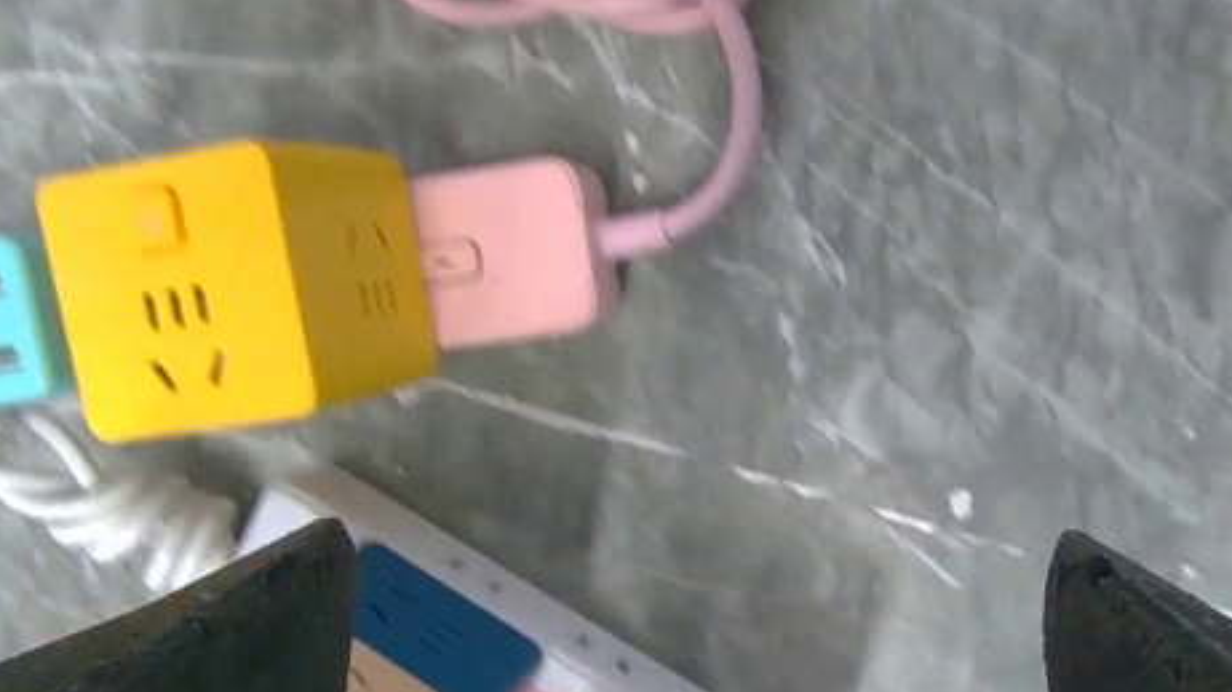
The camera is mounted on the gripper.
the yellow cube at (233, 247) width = 8.0cm
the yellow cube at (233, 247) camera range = 24.3cm
